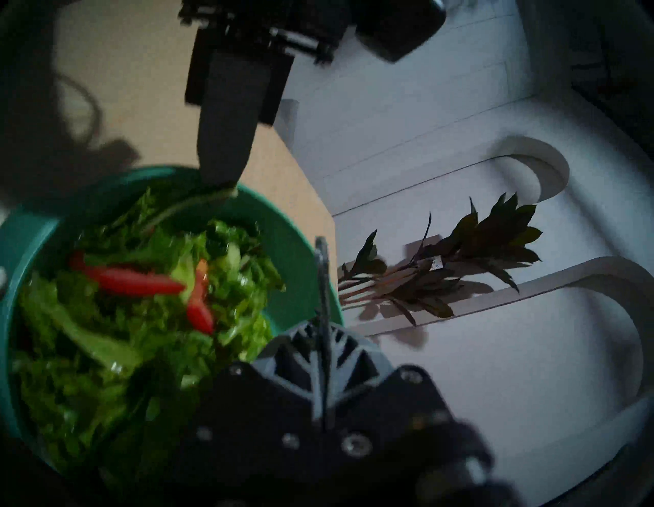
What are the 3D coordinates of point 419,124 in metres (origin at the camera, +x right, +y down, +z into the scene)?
(0.893, -1.204, 2.201)

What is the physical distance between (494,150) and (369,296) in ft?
5.537

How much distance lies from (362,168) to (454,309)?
5.318 feet

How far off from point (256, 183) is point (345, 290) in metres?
1.297

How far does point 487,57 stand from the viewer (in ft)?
5.598

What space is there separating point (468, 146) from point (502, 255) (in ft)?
4.159

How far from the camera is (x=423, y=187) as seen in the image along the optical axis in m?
2.161

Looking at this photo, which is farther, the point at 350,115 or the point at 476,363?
the point at 350,115

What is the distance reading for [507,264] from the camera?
4.129 ft

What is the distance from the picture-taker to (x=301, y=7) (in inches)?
2.99

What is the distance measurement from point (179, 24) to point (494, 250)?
1.386m

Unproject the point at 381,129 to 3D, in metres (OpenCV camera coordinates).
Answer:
(0.539, -1.158, 2.245)

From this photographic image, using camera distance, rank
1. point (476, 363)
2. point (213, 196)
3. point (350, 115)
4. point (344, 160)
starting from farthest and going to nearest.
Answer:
point (344, 160) > point (350, 115) > point (476, 363) > point (213, 196)

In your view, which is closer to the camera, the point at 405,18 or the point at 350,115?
the point at 405,18

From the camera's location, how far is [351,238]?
7.193 ft

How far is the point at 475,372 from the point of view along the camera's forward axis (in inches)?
47.21

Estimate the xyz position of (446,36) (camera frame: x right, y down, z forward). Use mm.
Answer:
(971, -1716, 1627)

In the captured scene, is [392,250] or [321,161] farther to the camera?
[321,161]

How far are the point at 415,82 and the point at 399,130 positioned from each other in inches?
17.40

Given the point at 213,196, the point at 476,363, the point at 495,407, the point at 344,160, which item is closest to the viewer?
the point at 213,196

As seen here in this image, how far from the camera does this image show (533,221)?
1321 mm

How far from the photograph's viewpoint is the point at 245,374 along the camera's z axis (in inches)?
2.89

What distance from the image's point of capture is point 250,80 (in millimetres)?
95
